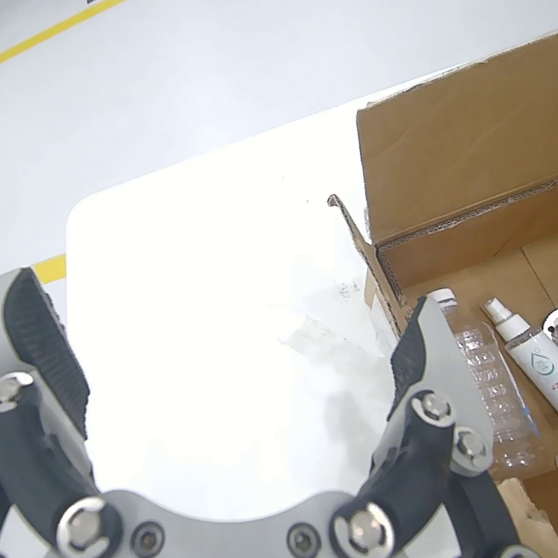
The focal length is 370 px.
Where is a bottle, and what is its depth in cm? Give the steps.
Pixel: (543, 361)
Edge pixels: (525, 372), (556, 346)
Apparent span = sqrt((556 - 525)**2 + (372 - 346)**2) = 40 px
Physical span ~ 3.8 cm
Depth = focal length * physical span / apparent span = 370 * 3.8 / 40 = 35.1 cm
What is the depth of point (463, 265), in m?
0.40
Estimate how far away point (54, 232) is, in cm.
144.1
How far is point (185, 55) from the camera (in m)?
1.57
